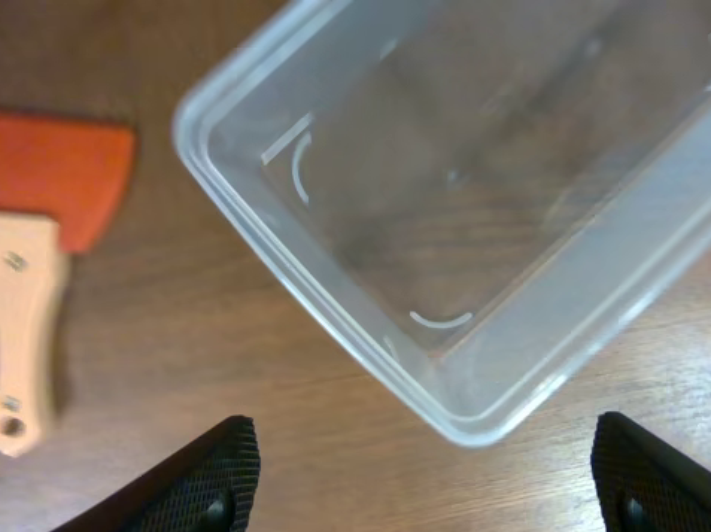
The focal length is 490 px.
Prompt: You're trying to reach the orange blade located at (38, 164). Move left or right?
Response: left

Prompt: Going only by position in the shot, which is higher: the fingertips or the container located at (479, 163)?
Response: the container located at (479, 163)

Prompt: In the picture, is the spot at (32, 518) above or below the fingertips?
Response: below

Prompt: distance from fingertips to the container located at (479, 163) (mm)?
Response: 226 millimetres

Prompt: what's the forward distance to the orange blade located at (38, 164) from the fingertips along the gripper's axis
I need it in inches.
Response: 7.2 inches

